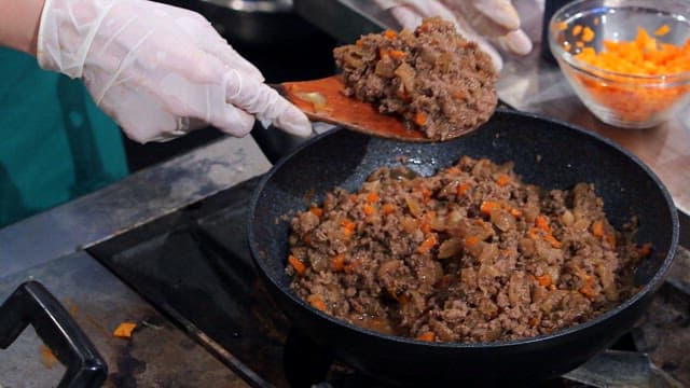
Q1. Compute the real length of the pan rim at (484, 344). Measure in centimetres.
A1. 24.7 centimetres, roughly.

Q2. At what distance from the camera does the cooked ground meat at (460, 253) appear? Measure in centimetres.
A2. That's 91.3 centimetres.

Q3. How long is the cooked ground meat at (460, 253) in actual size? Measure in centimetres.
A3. Roughly 23.1 centimetres.

